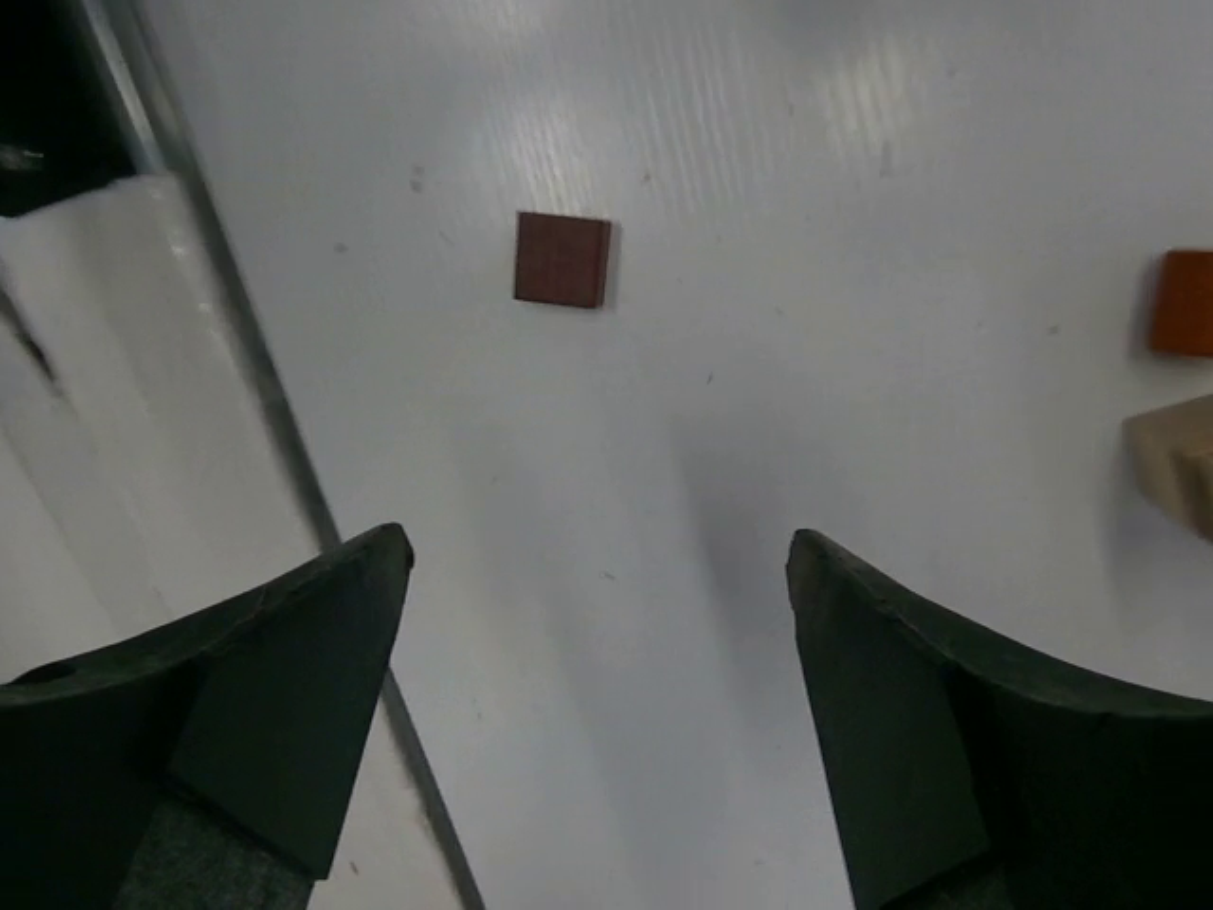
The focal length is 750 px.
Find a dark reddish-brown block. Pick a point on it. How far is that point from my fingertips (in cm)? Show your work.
Where the fingertips would meet: pixel (595, 543), depth ≈ 14.9 cm
Dark reddish-brown block: pixel (561, 251), depth ≈ 24.6 cm
Forward = object depth − fingertip depth = 24.6 − 14.9 = 9.7 cm
Right of the fingertips ≈ -1.4 cm
Down from the fingertips ≈ -8.4 cm
Straight-line distance = √(forward² + right² + down²) = √(9.7² + (-1.4)² + (-8.4)²) = 12.9 cm
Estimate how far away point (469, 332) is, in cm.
27.4
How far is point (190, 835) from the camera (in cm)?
8.0
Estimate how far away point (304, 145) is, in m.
0.265
